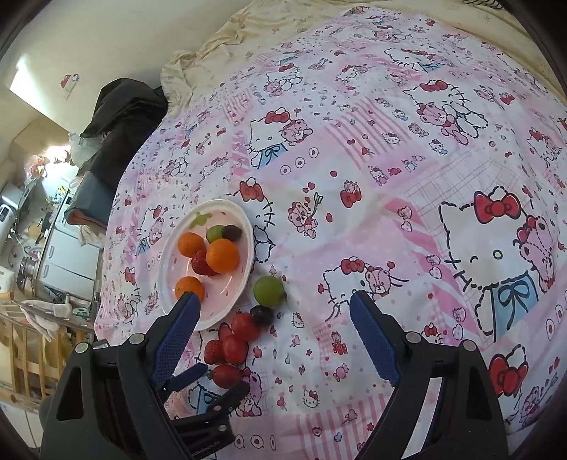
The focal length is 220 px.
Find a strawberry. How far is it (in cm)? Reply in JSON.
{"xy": [199, 265], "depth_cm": 29.0}
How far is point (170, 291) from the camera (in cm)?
32.2
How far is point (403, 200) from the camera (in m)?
0.184
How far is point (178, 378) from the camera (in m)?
0.193
